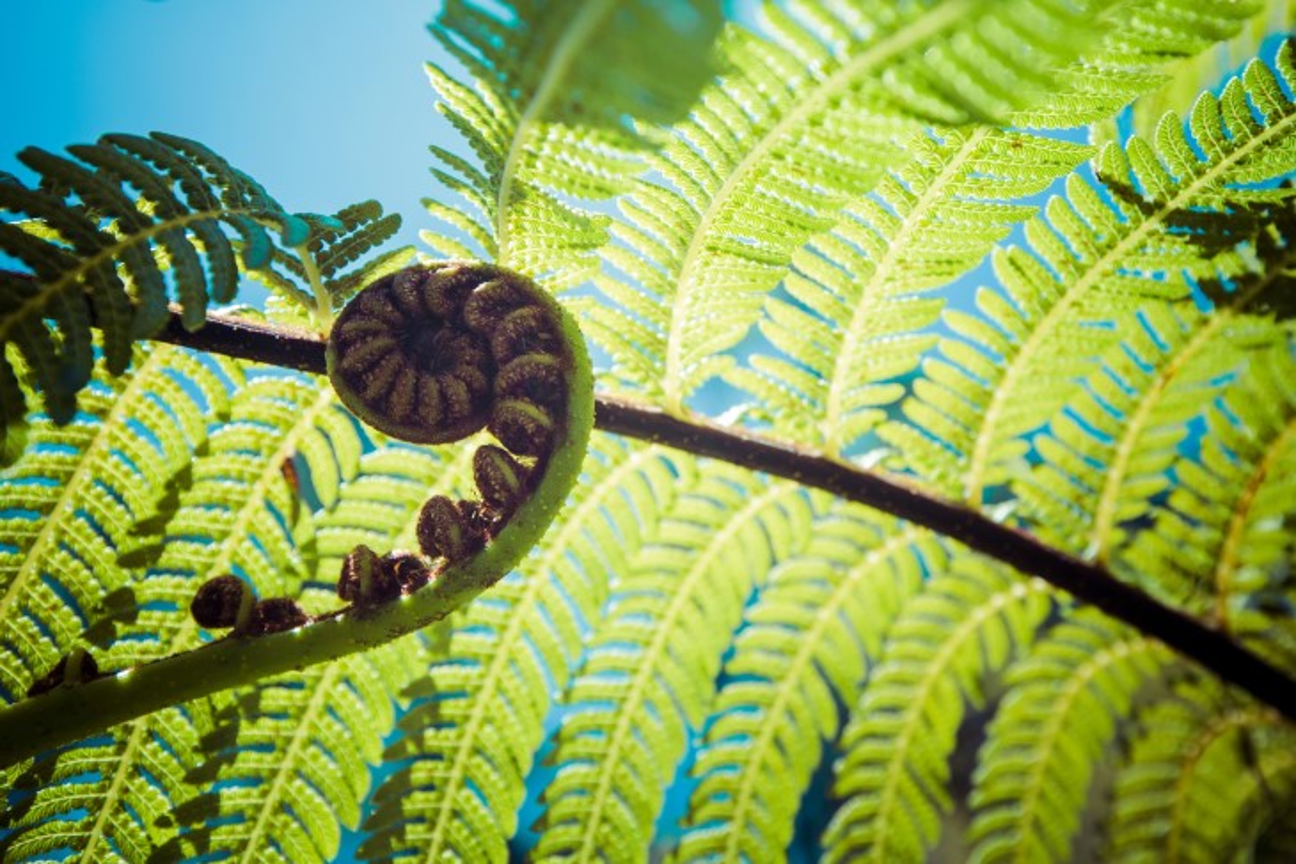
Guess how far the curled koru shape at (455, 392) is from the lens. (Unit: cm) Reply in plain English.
The z-distance from the camera to the curled koru shape at (455, 392) is 24.1 cm.

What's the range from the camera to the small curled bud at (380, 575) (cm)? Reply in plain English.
In camera coordinates, the small curled bud at (380, 575) has a depth of 23.1 cm.

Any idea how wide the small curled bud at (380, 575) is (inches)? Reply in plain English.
Width-wise, the small curled bud at (380, 575) comes in at 0.6 in.

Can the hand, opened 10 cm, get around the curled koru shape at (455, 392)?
Yes.

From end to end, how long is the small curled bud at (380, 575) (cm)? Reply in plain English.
The estimate for the length of the small curled bud at (380, 575) is 2.3 cm.

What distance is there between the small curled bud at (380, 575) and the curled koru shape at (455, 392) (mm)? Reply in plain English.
Measured in 3D, the distance from the small curled bud at (380, 575) to the curled koru shape at (455, 392) is 50 mm.

